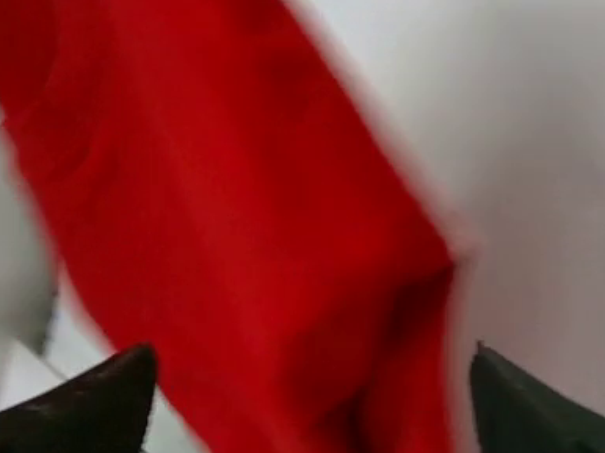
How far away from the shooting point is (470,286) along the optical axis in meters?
0.41

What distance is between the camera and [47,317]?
2.674ft

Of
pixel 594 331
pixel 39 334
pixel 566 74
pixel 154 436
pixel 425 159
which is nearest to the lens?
pixel 594 331

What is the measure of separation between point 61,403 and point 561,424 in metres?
0.08

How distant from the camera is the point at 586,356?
349 millimetres

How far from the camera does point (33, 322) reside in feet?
2.64

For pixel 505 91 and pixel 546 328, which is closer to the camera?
pixel 546 328

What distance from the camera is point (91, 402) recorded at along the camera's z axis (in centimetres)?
11.3

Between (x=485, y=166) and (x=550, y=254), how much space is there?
7.8 centimetres

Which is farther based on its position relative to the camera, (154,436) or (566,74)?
(154,436)

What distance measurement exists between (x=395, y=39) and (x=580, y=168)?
18.8 centimetres

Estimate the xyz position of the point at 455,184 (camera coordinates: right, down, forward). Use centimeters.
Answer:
(10.7, -2.9, 43.1)

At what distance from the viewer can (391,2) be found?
50.3cm

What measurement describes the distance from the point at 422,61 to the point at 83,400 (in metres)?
0.41

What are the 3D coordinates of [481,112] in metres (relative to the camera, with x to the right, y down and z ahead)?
(0.125, -0.079, 0.429)

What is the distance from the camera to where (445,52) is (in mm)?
459

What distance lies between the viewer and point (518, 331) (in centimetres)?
38.0

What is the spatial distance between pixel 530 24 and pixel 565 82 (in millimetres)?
52

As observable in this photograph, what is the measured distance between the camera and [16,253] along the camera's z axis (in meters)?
0.77

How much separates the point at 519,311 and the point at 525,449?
0.970 ft

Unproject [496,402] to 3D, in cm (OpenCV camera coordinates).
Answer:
(4.1, 3.7, 12.5)

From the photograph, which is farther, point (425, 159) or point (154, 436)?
point (154, 436)

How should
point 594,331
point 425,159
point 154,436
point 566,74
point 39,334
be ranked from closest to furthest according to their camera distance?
1. point 594,331
2. point 566,74
3. point 425,159
4. point 154,436
5. point 39,334
